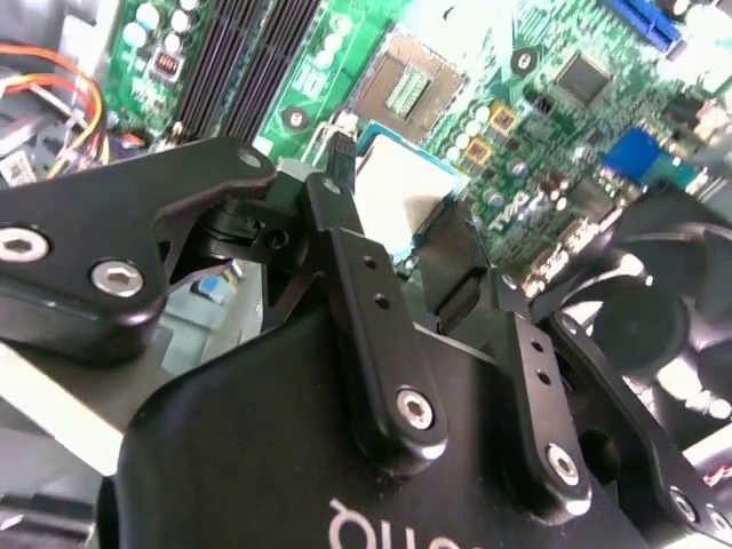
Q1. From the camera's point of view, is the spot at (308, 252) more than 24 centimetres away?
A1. No

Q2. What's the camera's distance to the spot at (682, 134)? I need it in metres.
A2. That's 0.213 metres.

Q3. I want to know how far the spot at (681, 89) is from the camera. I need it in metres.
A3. Roughly 0.210 metres.

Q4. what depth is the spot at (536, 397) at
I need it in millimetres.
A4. Depth: 84 millimetres.

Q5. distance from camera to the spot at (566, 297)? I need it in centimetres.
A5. 20.7 centimetres or so.

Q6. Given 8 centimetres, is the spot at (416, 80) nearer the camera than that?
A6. No

